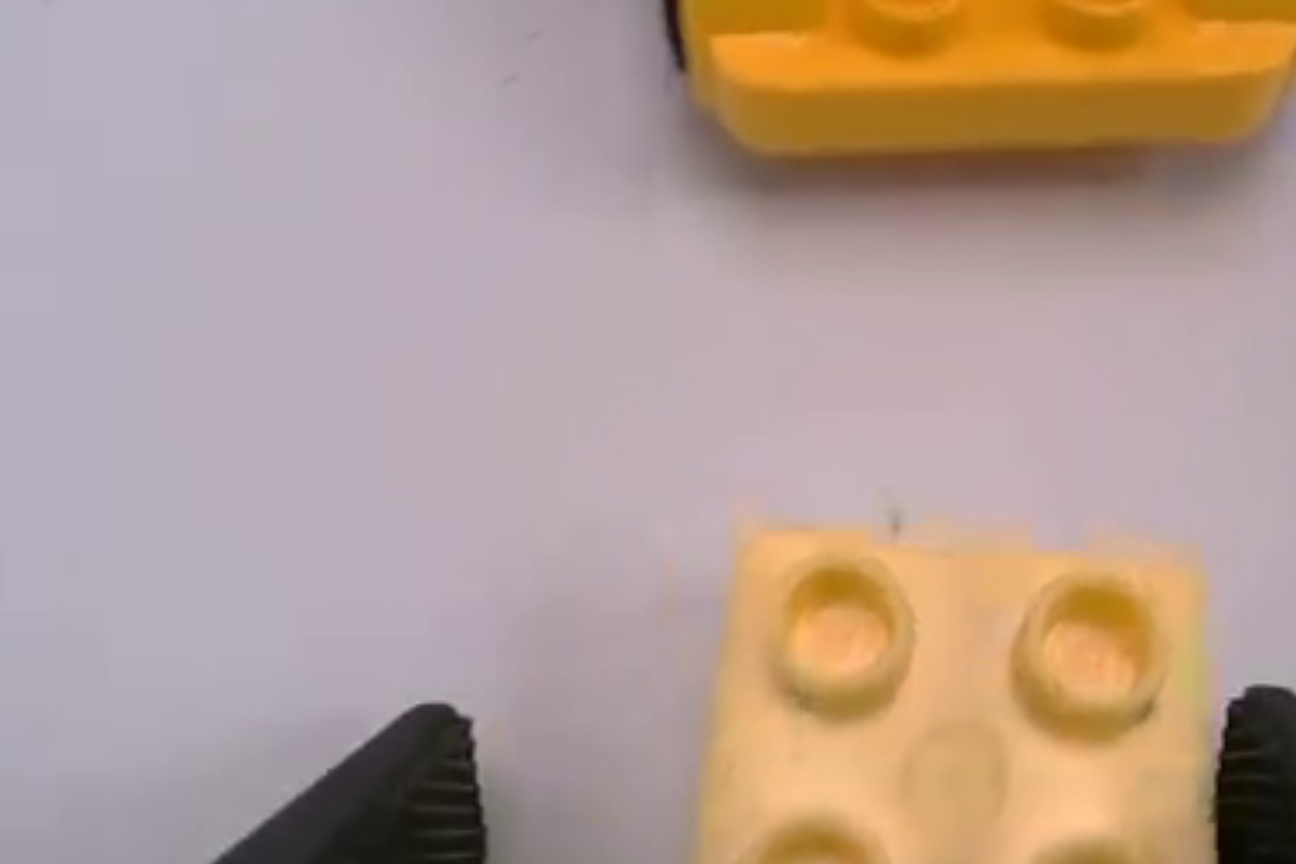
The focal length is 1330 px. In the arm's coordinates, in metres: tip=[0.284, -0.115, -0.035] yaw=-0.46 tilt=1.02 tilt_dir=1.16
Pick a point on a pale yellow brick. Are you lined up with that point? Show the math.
Pale yellow brick: pixel (954, 770)
Where the gripper would land, going straight down: (852, 773)
Error right in the image ≈ 0.008 m
Error up in the image ≈ -0.002 m
Image right, in the arm's axes = (cos(yaw), sin(yaw)) = (cos(-0.46), sin(-0.46)) = (0.896, -0.444)
Image up, in the arm's axes = (-sin(yaw), cos(yaw)) = (0.444, 0.896)
Move = error right × image right + error up × image up = 0.008 × (0.896, -0.444) + (-0.002) × (0.444, 0.896) = (0.006, -0.005) m
Target = tip + move = (0.284, -0.115) + (0.006, -0.005) = (0.290, -0.120) m
Length of the move = √(0.006² + (-0.005)²) = 0.008 m
Lined up (within 0.02 m)? 0.008 < 0.02, so yes
